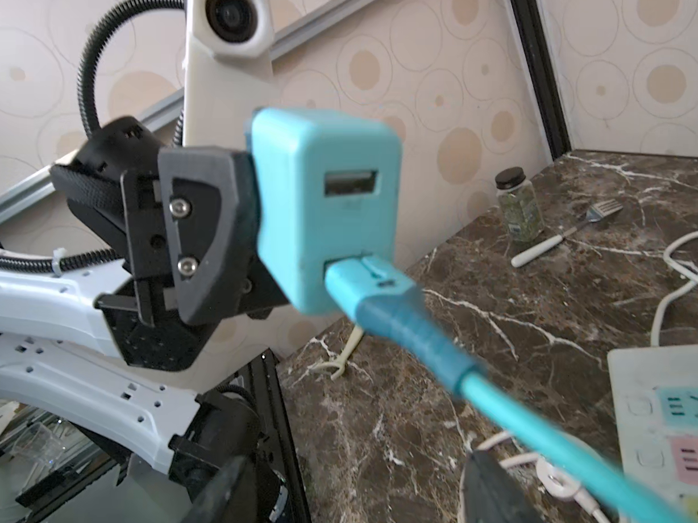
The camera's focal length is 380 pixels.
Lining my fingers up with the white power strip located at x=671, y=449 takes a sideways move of 9.2 in right.
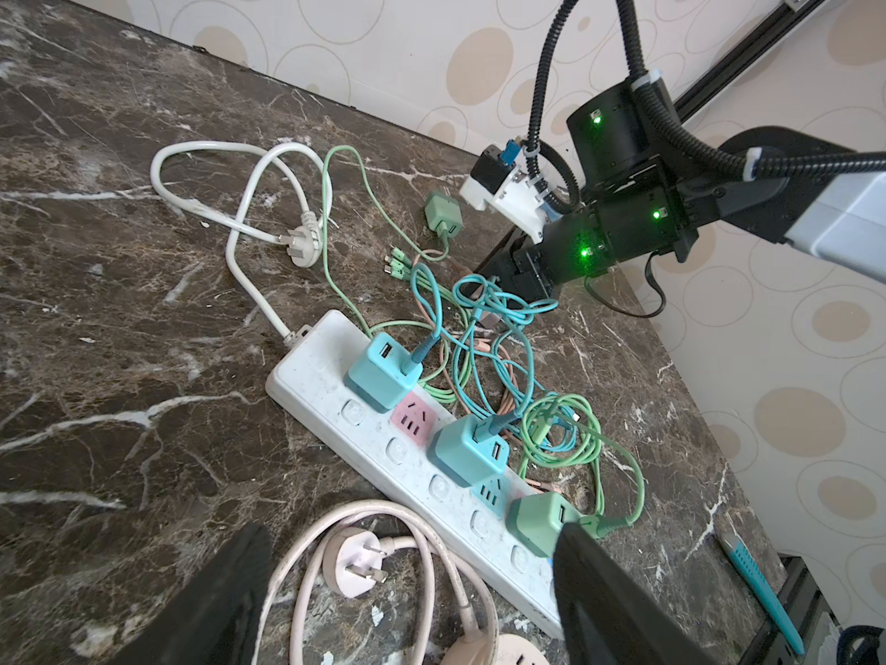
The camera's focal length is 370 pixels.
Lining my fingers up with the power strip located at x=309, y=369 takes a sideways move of 2.7 in left.
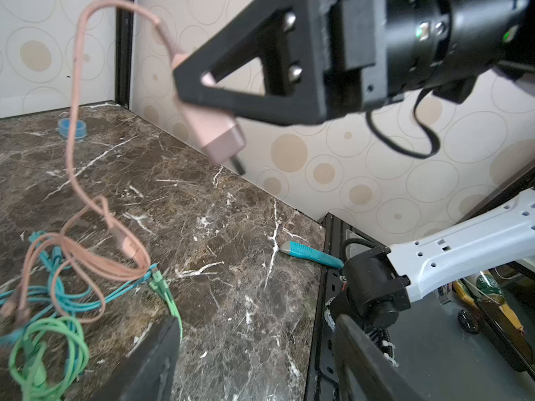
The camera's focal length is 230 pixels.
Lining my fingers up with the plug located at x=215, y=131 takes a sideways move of 0.9 in left.
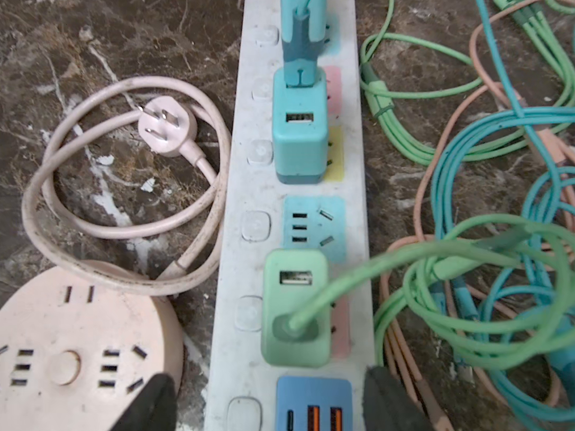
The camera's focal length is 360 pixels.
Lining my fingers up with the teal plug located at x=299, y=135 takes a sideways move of 0.6 in right.
